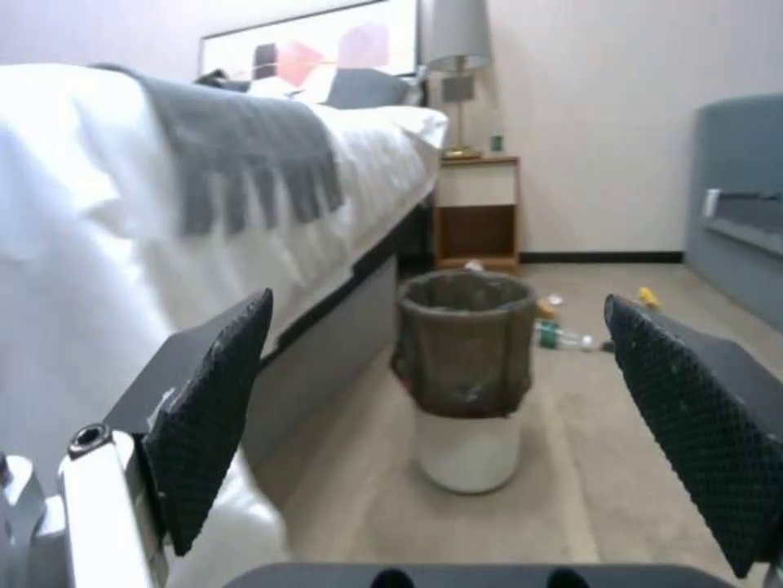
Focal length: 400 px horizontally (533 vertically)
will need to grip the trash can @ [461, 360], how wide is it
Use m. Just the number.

0.212

